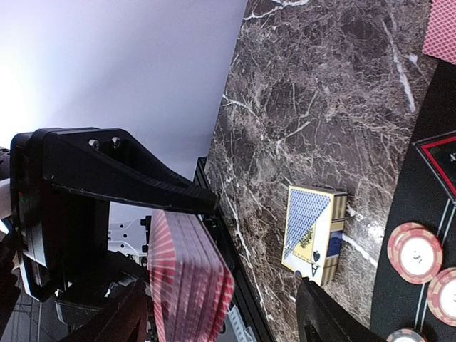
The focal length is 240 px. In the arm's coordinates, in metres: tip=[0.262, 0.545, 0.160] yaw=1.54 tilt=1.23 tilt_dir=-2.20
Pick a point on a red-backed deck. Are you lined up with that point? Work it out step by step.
Red-backed deck: pixel (189, 286)
Going straight down, the gripper lands at: (222, 295)
Gap right in the picture: about 0.019 m, after correcting for the viewing angle (in raw pixels, the point is left of the landing spot)
Gap up in the picture: about 0.013 m
Picture right, in the arm's axes = (cos(yaw), sin(yaw)) = (cos(1.54), sin(1.54)) = (0.031, 1.000)
Picture up, in the arm's axes = (-sin(yaw), cos(yaw)) = (-1.000, 0.031)
Move = gap right * picture right + gap up * picture up = 0.019 * (0.031, 1.000) + 0.013 * (-1.000, 0.031) = (-0.012, 0.019) m
New position = tip + move = (0.262, 0.545) + (-0.012, 0.019) = (0.250, 0.564) m
Distance to move = sqrt((-0.012)^2 + 0.019^2) = 0.022 m
Lined up (within 0.02 m)? 0.022 >= 0.02, so no
